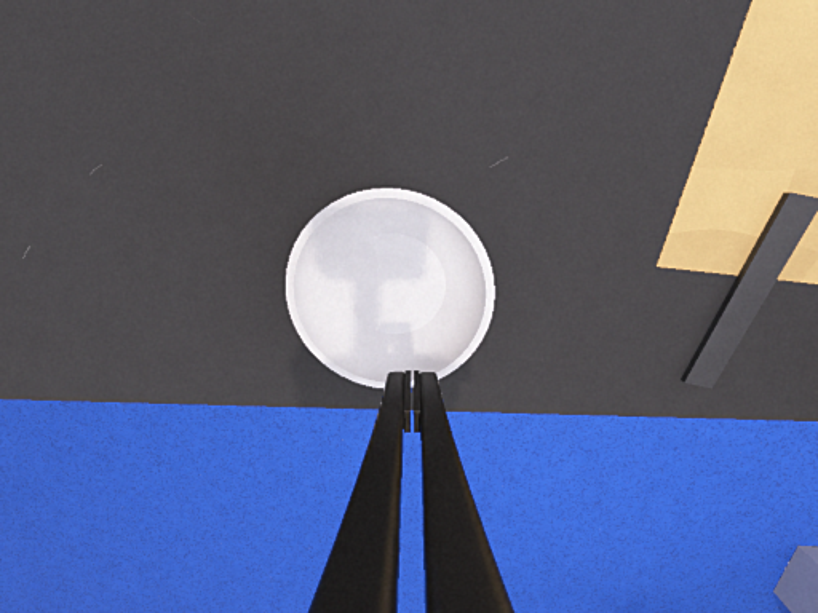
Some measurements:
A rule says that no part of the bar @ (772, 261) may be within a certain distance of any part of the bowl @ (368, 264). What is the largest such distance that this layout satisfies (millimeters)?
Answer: About 125 mm
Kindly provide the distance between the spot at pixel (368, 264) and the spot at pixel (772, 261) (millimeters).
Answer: About 199 mm
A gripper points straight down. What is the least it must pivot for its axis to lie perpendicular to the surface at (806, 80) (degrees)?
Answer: About 0 degrees
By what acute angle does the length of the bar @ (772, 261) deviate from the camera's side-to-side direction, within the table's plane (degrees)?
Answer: About 79 degrees
